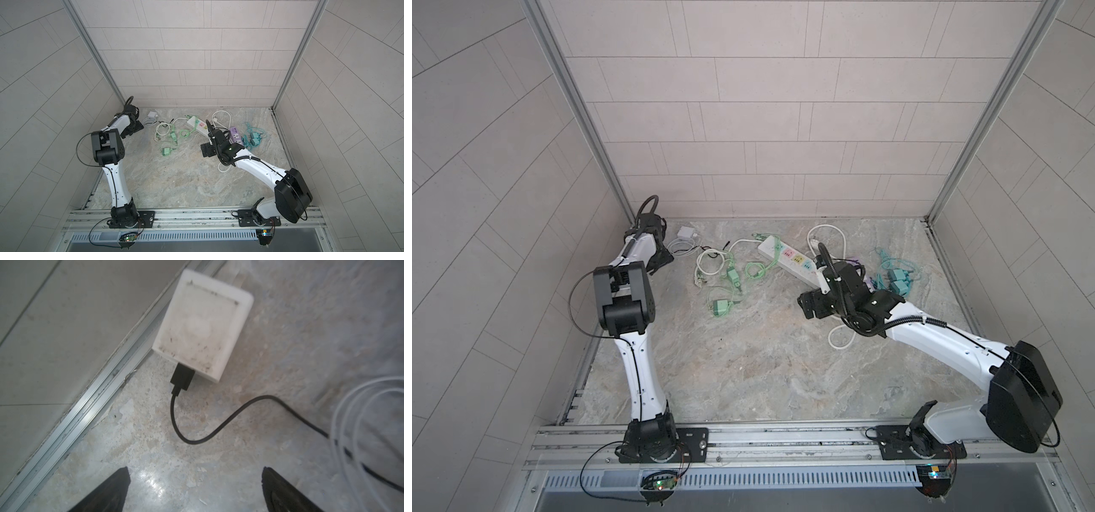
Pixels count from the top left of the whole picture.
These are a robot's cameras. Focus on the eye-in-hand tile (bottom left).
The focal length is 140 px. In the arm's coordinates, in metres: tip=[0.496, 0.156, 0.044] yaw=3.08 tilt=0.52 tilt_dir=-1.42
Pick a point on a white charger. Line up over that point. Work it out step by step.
White charger: at (203, 325)
Going straight down, the gripper lands at: (198, 455)
Offset right in the picture ≈ 0.006 m
Offset up in the picture ≈ 0.094 m
Picture right, in the arm's axes = (cos(yaw), sin(yaw)) = (cos(3.08), sin(3.08)) = (-0.998, 0.062)
Picture up, in the arm's axes = (-sin(yaw), cos(yaw)) = (-0.062, -0.998)
Move = offset right · picture right + offset up · picture up = 0.006 · (-0.998, 0.062) + 0.094 · (-0.062, -0.998) = (-0.012, -0.093) m
Goal = tip + move = (0.496, 0.156) + (-0.012, -0.093) = (0.484, 0.063) m
Length of the move = √((-0.012)² + (-0.093)²) = 0.094 m
Lined up before the move (within 0.02 m)? 0.094 ≥ 0.02, so no
